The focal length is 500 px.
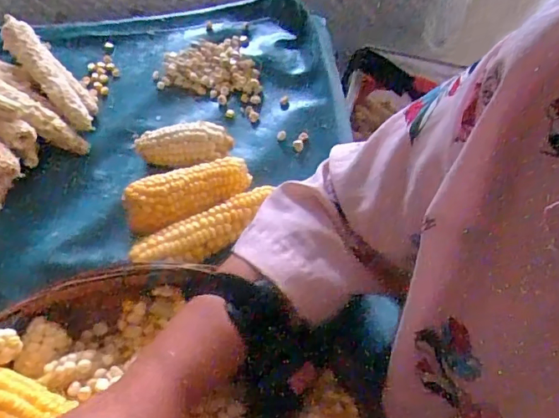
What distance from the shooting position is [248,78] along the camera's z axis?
59.1 cm

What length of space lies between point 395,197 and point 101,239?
30.3 centimetres

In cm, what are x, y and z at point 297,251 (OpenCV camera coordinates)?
(1.3, 3.0, 35.0)

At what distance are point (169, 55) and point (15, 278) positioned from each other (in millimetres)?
315

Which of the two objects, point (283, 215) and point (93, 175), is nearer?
point (283, 215)

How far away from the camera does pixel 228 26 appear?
64.5cm

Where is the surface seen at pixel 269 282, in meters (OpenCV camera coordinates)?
(-0.006, 0.049, 0.335)

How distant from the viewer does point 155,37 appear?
64.1 cm

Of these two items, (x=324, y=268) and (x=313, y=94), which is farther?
(x=313, y=94)

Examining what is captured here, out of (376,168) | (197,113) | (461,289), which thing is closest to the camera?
(461,289)

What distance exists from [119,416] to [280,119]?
0.38m

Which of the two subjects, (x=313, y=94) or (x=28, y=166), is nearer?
(x=28, y=166)

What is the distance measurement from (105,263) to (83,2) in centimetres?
40.6

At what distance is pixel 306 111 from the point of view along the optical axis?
0.57 meters

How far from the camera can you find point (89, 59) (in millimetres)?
627

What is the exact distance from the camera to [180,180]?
470 millimetres

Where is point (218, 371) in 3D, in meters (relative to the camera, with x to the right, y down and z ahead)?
(-0.038, 0.101, 0.309)

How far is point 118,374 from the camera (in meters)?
0.39

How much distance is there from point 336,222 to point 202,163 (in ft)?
0.63

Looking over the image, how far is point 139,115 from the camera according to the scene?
1.875ft

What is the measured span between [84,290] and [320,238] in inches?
7.93

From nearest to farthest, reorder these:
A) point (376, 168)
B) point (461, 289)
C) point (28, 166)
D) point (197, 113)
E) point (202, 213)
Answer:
point (461, 289)
point (376, 168)
point (202, 213)
point (28, 166)
point (197, 113)

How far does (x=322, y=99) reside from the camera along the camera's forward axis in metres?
0.57
